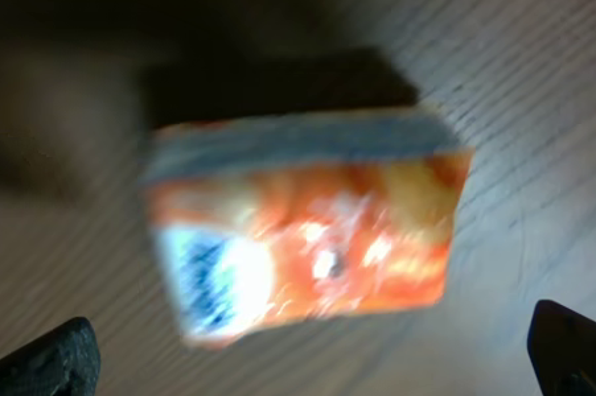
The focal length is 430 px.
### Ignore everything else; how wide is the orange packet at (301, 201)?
6.8 centimetres

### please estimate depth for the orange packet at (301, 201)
9.2 centimetres

